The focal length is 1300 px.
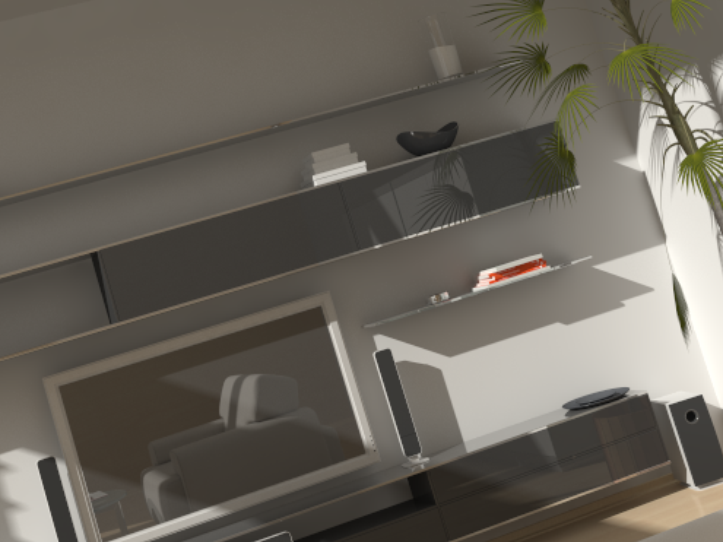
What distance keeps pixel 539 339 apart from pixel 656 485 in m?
0.81

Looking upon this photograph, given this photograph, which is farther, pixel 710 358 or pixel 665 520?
pixel 710 358

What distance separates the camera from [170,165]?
538 centimetres

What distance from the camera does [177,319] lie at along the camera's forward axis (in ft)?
17.5

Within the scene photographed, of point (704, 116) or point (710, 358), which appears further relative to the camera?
point (710, 358)

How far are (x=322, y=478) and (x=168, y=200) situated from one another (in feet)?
4.26

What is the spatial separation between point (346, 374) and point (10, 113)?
176 cm

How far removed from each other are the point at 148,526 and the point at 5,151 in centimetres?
161

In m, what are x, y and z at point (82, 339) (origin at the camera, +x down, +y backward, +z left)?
(0.28, -5.22, 1.13)

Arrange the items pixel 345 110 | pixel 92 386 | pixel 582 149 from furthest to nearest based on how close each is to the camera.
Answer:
pixel 582 149, pixel 345 110, pixel 92 386

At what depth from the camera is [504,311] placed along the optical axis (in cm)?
574

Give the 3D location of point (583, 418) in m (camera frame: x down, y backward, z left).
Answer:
(0.60, -5.47, -0.91)

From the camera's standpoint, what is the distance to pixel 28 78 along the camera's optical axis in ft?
17.2

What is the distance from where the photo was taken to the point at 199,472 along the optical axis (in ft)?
17.1

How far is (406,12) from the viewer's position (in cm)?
573

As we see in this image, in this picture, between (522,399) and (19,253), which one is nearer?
(19,253)

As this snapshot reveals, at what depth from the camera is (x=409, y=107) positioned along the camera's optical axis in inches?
224

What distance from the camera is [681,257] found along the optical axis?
19.3 feet

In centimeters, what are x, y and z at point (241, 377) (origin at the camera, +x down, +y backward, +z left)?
(43, -530, 49)

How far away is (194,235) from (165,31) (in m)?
0.96

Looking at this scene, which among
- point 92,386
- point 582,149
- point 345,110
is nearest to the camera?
point 92,386

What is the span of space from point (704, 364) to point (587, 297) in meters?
0.63

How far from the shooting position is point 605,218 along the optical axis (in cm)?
591
